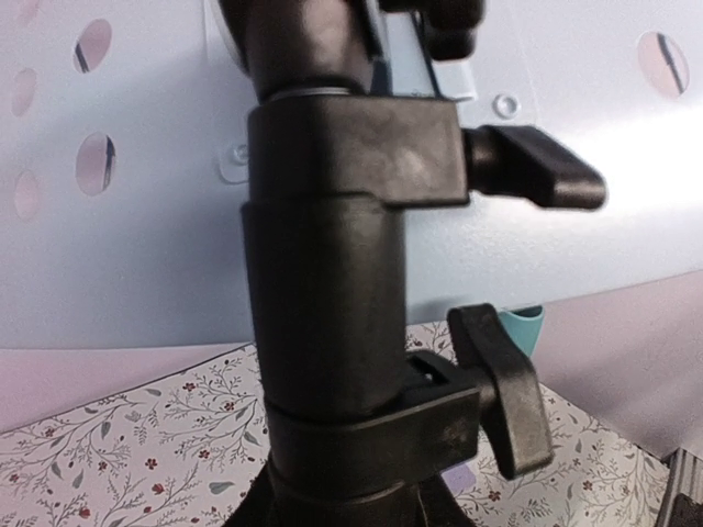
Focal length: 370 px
The depth at pixel column 97, row 425 is 419mm.
Of pixel column 76, row 268 and pixel column 580, row 80, the one sitting further away is pixel column 76, row 268.
Measured from the camera, pixel column 602, row 136 is 83mm away.
Pixel column 606, row 264 is at a depth of 89mm.
The picture puts pixel column 80, row 225 at a depth of 102mm.
Pixel column 76, row 268 lies at a distance from pixel column 580, row 80 of about 167mm.
As the crow flies, pixel column 606, row 264 to pixel column 602, row 136 is 36mm.
